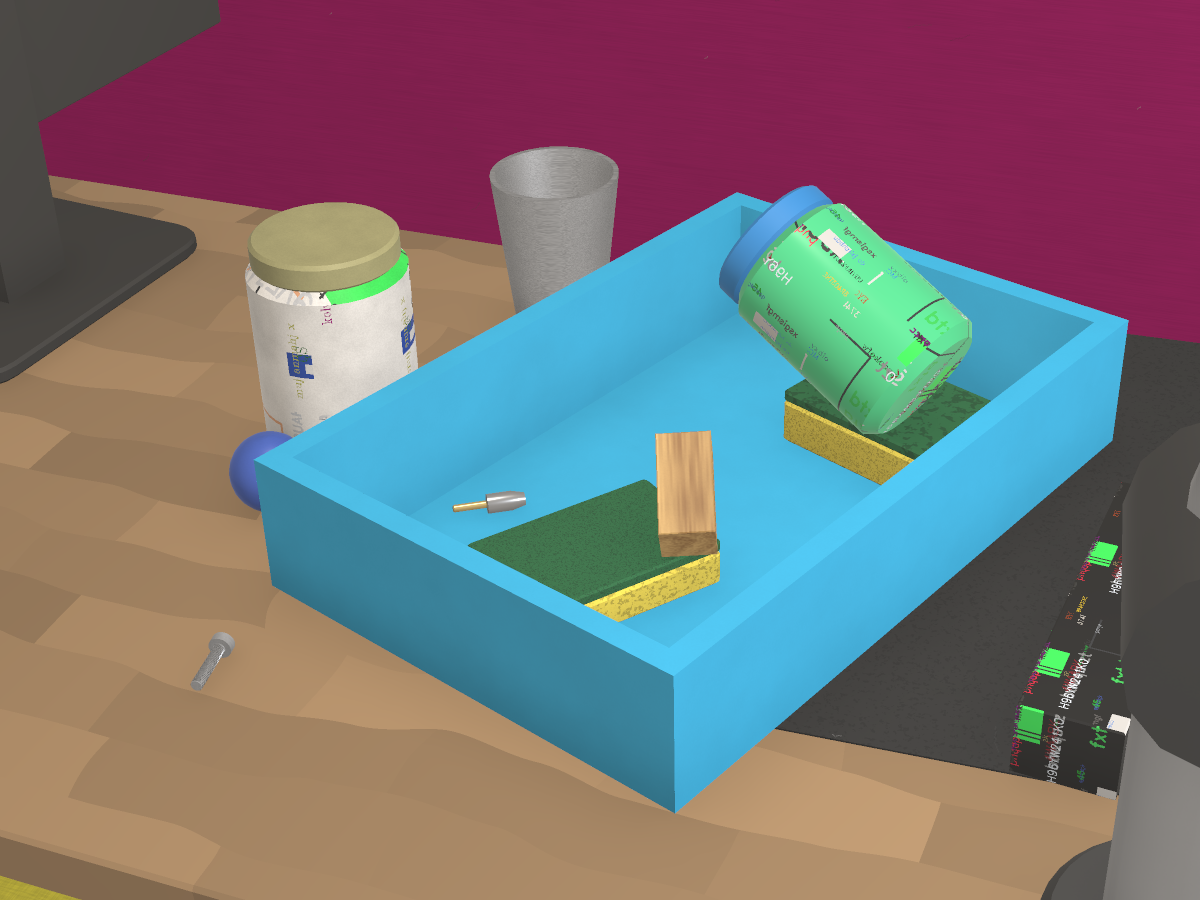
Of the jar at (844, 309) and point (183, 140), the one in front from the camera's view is the jar at (844, 309).
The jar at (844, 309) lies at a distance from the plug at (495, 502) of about 8 in.
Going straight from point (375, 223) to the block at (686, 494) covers 9 in.
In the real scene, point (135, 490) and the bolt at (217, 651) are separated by 7 in, point to point.
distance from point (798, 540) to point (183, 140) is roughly 33 in
